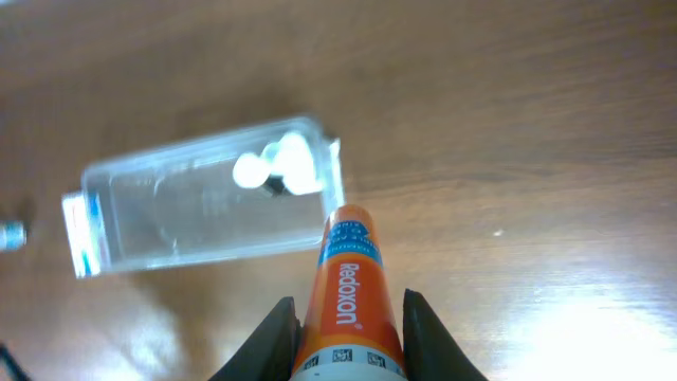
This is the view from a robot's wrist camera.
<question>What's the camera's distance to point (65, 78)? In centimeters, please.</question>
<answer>Looks like 55.7 cm.</answer>
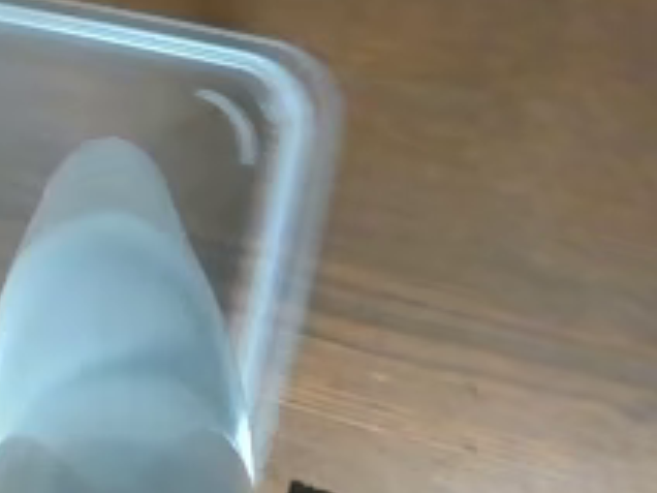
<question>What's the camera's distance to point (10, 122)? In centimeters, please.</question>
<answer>Looks like 35.3 cm.</answer>
